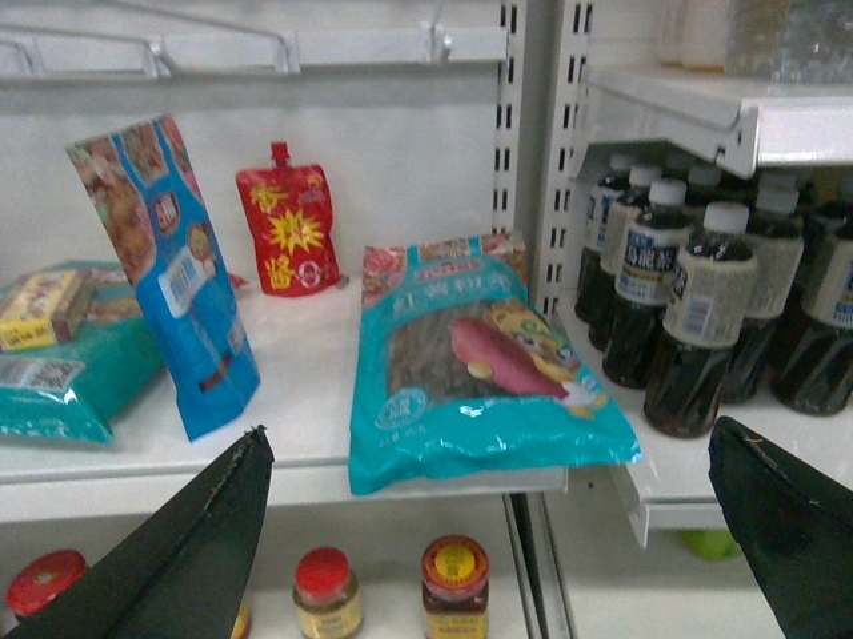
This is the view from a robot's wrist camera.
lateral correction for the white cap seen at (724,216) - 21 cm right
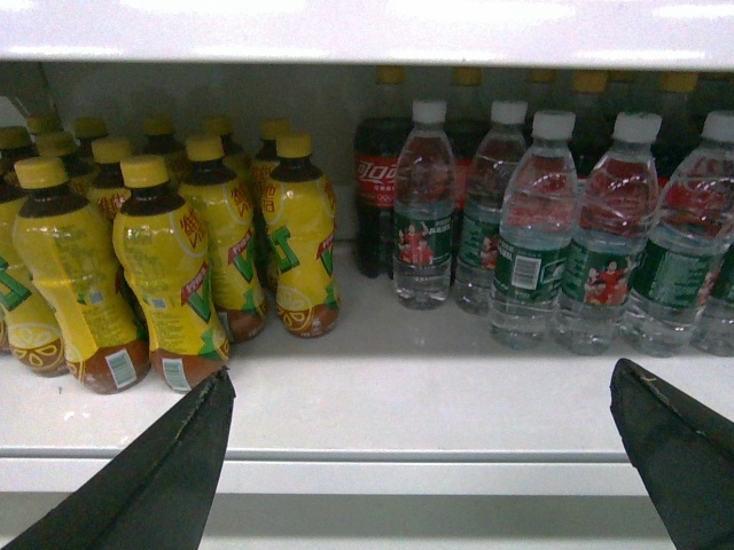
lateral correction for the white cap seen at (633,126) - 19 cm right
